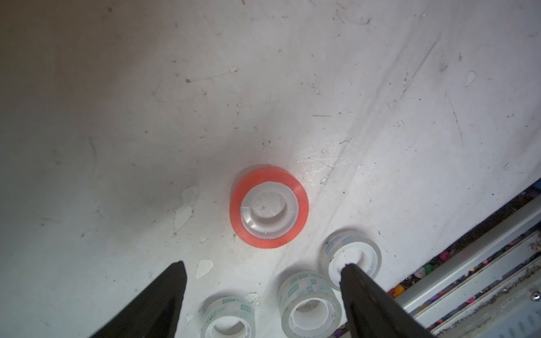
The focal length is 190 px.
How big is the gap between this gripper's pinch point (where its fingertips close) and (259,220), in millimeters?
45

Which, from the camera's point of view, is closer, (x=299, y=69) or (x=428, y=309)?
(x=299, y=69)

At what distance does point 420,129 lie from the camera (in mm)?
135

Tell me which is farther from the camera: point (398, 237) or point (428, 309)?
point (428, 309)

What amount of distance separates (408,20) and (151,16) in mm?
151

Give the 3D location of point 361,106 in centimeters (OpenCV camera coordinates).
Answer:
(6.4, -3.8, 12.6)

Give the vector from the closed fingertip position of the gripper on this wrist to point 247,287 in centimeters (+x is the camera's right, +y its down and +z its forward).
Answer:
(-1.5, 4.0, 5.6)

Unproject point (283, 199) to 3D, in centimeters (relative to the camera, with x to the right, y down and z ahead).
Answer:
(1.2, 2.2, 13.6)

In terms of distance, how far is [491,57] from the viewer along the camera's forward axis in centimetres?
12.8

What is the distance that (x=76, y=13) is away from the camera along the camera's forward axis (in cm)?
9.9

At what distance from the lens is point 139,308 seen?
6.4 centimetres

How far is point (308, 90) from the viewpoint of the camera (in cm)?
12.1

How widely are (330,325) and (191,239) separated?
0.123m

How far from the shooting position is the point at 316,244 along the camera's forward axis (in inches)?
5.83

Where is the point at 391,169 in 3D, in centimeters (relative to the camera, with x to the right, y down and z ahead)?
(9.2, 0.2, 14.0)

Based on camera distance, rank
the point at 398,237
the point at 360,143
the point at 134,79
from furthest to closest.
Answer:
the point at 398,237 → the point at 360,143 → the point at 134,79

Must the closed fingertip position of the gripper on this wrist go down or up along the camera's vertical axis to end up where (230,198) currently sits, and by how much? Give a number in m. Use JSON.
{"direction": "up", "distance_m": 0.030}

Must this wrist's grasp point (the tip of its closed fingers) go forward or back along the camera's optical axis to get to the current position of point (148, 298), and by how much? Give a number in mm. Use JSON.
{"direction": "back", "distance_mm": 27}

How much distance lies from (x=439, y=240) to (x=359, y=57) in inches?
6.16

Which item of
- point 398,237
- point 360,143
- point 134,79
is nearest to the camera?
point 134,79

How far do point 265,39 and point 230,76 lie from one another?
2.9 cm

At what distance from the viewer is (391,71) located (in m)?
0.123

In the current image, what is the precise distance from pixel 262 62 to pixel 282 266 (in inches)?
5.45

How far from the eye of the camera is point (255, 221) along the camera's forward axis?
13.7cm

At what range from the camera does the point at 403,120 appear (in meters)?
0.132

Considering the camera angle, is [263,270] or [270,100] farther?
[263,270]

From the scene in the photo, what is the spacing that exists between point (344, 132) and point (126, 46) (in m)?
0.139
